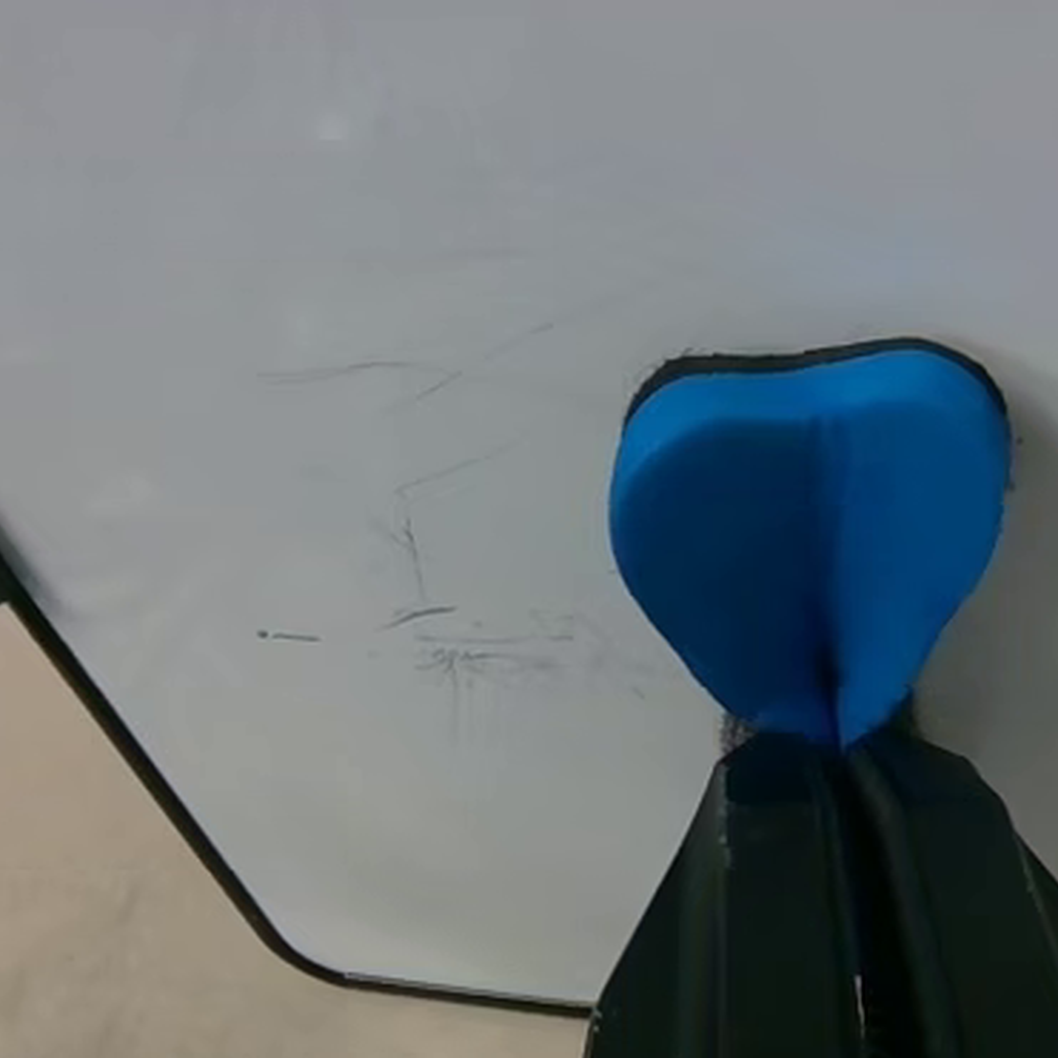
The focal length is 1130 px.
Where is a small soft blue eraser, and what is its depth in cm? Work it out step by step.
Location: (808, 543)
Endpoints: (607, 516), (990, 555)
Apparent size = √((990 − 607)² + (555 − 516)²) = 385 px
Physical size ≈ 2.7 cm
Distance from the camera = focal length × physical size / apparent size = 1130 × 2.7 / 385 = 7.9 cm
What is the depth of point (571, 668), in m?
0.117
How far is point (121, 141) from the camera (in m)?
0.086
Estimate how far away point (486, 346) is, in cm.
9.3
